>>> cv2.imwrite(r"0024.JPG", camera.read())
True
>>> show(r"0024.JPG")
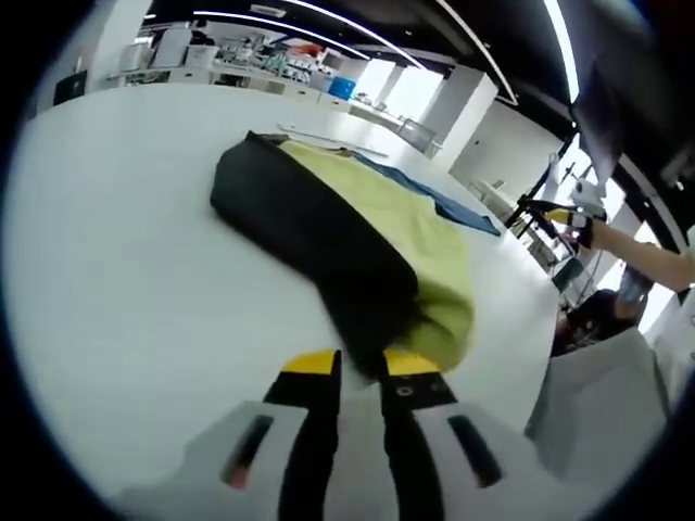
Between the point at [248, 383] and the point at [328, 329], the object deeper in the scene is the point at [328, 329].
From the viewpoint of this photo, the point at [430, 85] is 415.3 cm away.
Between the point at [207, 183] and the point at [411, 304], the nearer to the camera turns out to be the point at [411, 304].
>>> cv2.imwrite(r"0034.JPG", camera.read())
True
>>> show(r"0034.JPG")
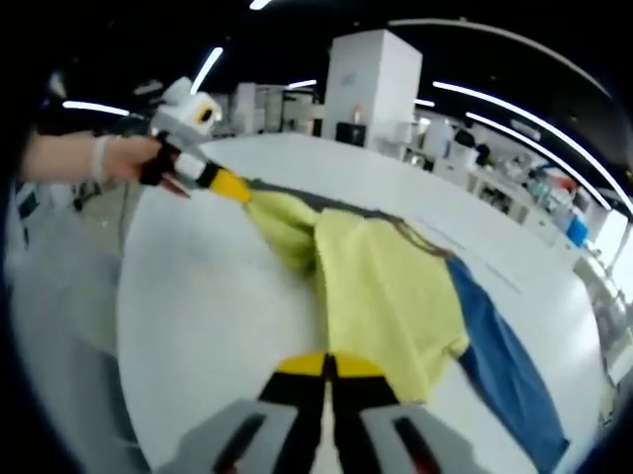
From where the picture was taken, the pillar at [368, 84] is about 202.4 cm away.
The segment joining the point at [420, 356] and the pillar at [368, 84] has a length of 306.1 cm.
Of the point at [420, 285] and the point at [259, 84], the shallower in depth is the point at [420, 285].
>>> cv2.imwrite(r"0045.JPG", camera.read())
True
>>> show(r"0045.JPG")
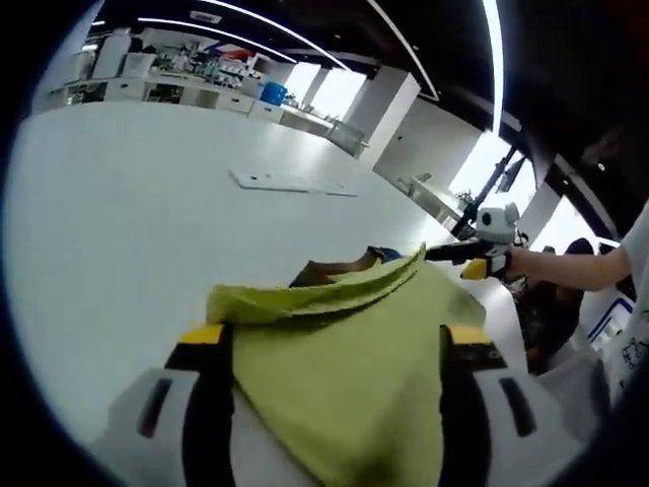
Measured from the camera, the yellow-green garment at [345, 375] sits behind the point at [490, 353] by 6.4 cm.
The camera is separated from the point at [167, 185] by 19.0 cm.
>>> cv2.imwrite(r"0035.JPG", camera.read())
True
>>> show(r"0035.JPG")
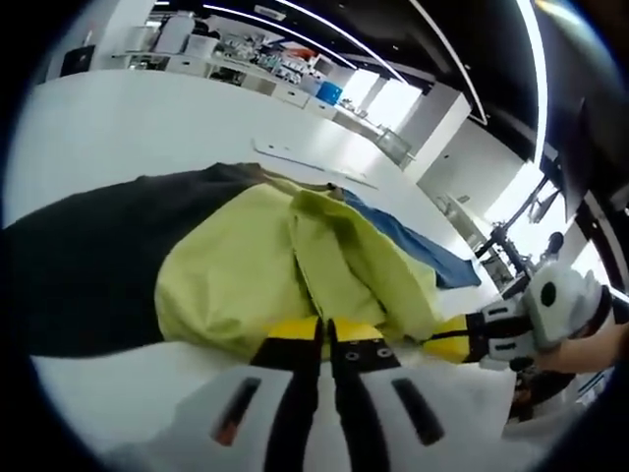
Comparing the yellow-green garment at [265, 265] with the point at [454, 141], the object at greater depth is the point at [454, 141].
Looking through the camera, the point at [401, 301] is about 14.9 cm away.
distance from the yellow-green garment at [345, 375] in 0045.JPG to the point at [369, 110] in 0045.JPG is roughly 473.5 cm
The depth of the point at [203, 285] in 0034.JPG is 22.2 cm.
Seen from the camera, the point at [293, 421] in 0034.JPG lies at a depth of 4.9 cm.
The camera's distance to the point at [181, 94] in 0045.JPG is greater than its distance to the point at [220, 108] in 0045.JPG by 117.0 cm.
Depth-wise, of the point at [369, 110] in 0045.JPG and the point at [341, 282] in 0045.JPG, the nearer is the point at [341, 282] in 0045.JPG.
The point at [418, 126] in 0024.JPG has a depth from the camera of 263.9 cm.
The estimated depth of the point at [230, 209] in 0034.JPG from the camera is 38.1 cm.
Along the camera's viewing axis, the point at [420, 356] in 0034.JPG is 17.8 cm out.
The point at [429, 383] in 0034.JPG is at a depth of 15.3 cm.
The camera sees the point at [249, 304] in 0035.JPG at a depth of 11.5 cm.
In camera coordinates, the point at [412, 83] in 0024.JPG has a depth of 447.4 cm.
